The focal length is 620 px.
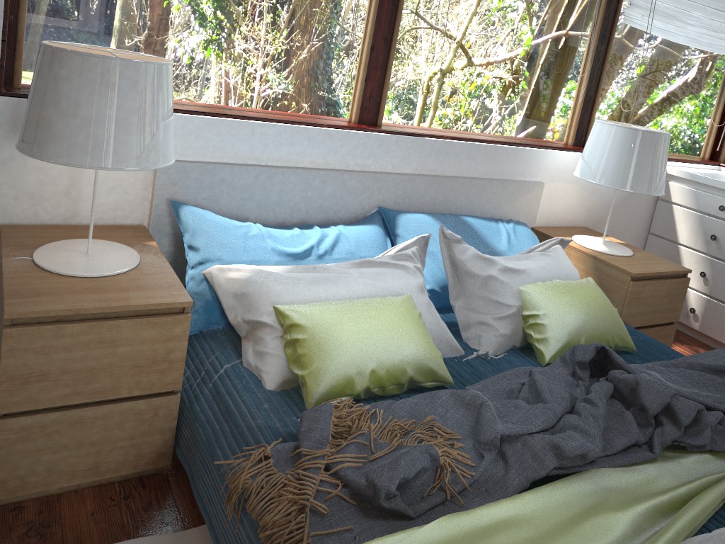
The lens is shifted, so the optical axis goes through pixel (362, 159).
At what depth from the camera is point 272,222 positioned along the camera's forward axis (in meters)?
2.34

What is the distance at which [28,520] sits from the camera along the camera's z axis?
4.82ft

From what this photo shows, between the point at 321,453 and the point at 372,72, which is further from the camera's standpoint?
the point at 372,72

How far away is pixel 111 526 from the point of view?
1.50 m

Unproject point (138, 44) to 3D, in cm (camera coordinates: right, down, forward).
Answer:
(-77, -39, 212)

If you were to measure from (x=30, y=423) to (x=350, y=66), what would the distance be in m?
1.66

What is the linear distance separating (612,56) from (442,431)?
2.53 meters

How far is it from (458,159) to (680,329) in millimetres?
1805

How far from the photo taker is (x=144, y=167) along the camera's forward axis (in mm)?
1599

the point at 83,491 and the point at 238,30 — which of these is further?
the point at 238,30

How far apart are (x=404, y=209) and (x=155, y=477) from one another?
138 centimetres

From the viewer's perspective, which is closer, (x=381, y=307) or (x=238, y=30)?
(x=381, y=307)

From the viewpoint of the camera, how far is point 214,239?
1985mm

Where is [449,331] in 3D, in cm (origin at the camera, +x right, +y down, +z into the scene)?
(29, 57, 206)

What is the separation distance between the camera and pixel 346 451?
136 cm

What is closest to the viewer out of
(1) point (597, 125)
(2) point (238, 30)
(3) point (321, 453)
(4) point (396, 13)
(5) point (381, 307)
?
(3) point (321, 453)

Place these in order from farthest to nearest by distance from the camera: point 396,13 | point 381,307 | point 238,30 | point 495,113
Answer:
point 495,113
point 396,13
point 238,30
point 381,307

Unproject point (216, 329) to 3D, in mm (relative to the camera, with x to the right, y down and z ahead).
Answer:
(-457, 531, 1932)

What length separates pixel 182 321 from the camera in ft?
5.25

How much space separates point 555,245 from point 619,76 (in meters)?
1.27

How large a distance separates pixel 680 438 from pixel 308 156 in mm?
1494

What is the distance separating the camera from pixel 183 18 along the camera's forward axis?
2173 millimetres

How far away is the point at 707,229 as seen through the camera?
11.0 ft
